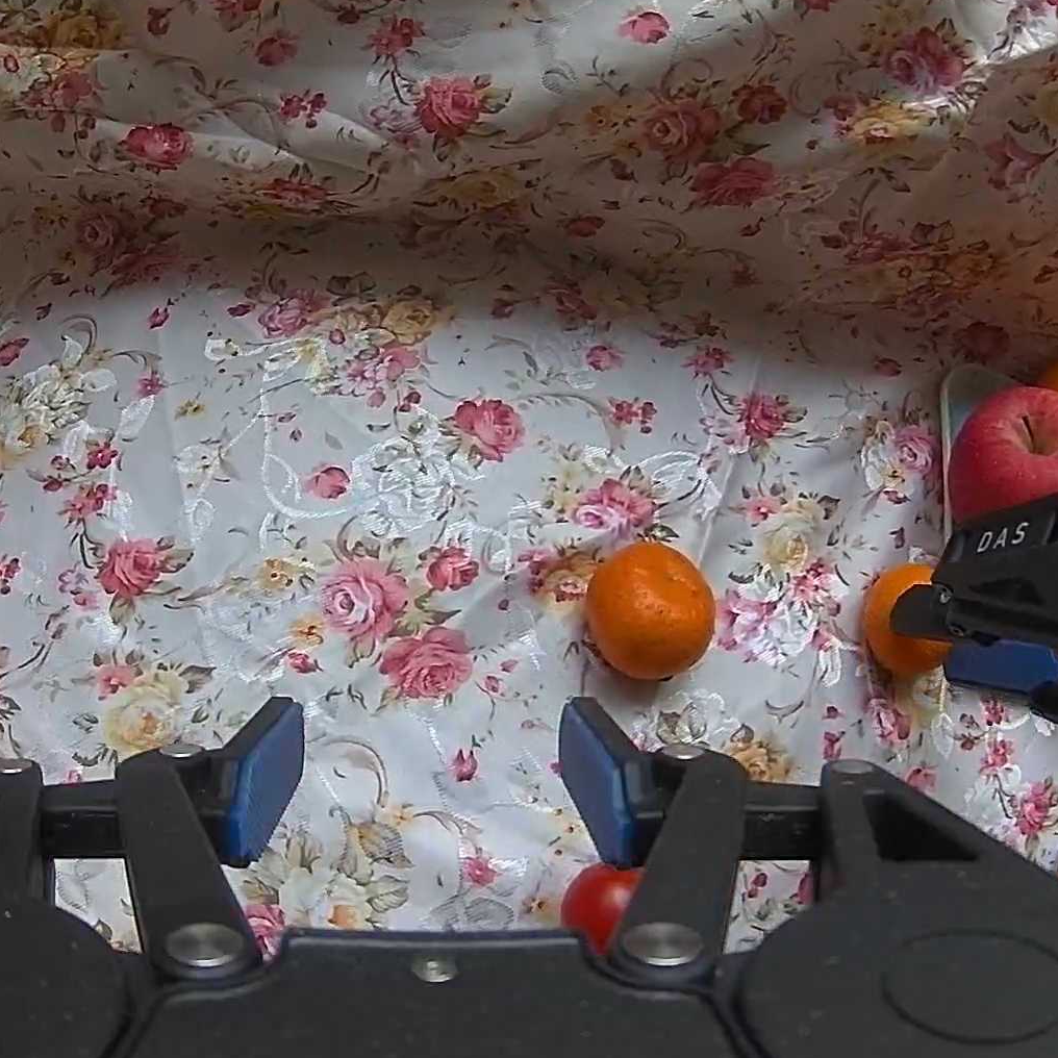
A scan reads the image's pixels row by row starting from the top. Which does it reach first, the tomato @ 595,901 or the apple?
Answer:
the apple
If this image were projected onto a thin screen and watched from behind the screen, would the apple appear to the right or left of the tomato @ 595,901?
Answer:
left
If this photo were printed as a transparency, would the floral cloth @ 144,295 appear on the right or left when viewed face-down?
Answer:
right
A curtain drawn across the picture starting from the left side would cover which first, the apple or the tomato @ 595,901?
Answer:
the tomato
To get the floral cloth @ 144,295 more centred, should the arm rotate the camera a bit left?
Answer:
yes
